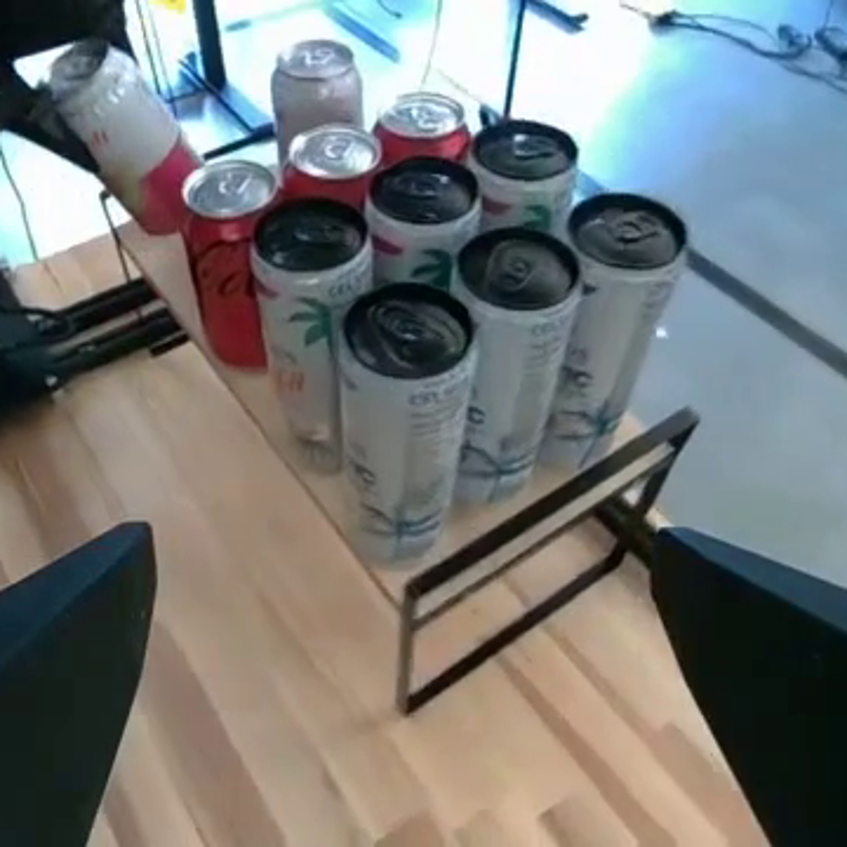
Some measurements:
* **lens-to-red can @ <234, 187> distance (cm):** 43
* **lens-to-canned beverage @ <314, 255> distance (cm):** 35
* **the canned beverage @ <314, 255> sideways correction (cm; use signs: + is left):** +3
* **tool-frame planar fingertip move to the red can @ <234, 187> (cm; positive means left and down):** [+8, -3]
